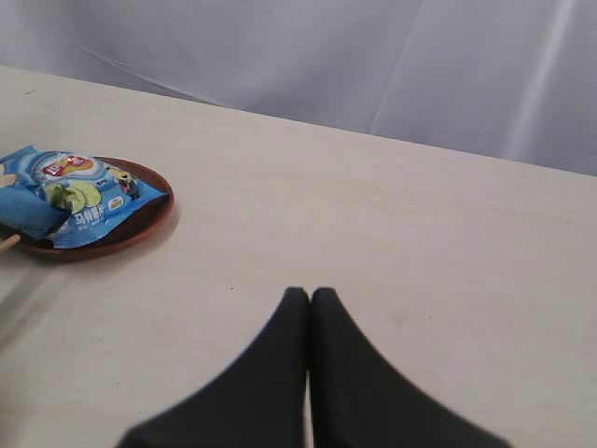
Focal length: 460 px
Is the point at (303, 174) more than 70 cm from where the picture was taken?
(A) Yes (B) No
(B)

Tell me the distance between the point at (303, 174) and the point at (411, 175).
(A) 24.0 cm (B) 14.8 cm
(B)

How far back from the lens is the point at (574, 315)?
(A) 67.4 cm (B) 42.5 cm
(B)

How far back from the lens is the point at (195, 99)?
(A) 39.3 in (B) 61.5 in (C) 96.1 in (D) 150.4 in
(A)

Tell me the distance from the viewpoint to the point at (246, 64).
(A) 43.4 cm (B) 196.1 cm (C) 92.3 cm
(C)

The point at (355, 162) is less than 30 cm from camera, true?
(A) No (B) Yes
(A)

